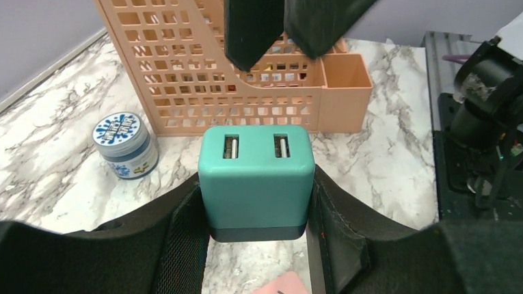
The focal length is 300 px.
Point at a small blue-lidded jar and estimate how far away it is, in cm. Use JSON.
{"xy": [126, 146], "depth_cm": 36.6}
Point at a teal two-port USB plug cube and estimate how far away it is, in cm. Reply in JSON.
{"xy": [256, 160], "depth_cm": 9.8}
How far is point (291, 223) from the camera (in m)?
0.114
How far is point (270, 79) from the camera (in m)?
0.488
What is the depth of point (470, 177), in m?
0.391
